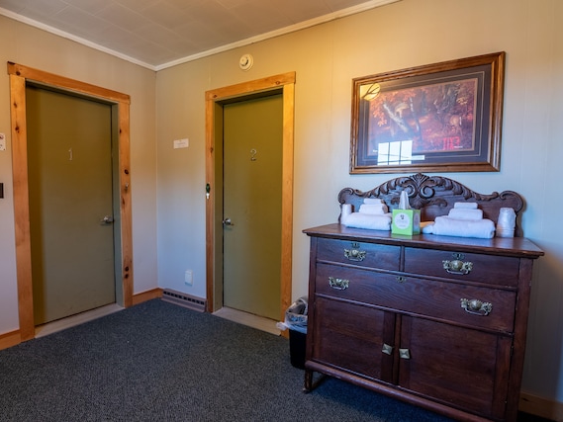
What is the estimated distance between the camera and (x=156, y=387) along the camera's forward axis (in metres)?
1.80

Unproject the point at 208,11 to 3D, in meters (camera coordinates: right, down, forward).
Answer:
(-0.53, -1.43, 2.11)

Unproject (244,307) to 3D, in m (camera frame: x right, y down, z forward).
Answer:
(-0.36, 0.95, 2.91)

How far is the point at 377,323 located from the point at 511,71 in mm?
1568

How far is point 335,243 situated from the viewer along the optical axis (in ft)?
5.39

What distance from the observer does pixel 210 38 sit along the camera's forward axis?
251 cm

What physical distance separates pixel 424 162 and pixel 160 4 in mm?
2071

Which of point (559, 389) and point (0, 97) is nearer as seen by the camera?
point (559, 389)

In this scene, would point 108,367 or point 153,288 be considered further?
point 153,288

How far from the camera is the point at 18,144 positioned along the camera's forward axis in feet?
7.27

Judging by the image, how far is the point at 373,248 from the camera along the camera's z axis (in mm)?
1542

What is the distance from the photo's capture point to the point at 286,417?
62.6 inches

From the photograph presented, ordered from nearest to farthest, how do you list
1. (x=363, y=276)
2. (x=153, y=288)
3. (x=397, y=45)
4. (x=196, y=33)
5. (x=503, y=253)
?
(x=503, y=253), (x=363, y=276), (x=397, y=45), (x=196, y=33), (x=153, y=288)

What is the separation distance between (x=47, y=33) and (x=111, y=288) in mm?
2326

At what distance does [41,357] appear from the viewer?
210cm

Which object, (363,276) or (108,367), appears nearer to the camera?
(363,276)

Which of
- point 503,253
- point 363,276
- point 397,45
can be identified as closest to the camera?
point 503,253

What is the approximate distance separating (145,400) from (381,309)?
56.0 inches

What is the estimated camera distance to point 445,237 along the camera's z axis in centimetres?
152

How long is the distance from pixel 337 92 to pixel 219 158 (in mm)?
1288

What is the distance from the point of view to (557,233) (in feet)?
5.20

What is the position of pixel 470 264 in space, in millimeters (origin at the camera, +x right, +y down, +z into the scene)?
(840, 238, 1328)

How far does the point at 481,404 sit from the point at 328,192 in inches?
57.3
